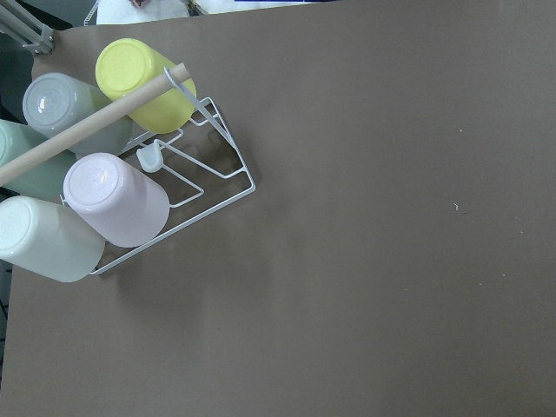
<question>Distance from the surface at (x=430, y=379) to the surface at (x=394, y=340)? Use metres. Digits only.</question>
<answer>0.050</answer>
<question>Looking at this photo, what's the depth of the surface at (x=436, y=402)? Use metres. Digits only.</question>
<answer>0.410</answer>
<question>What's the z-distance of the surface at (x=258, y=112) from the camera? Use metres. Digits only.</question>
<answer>0.495</answer>
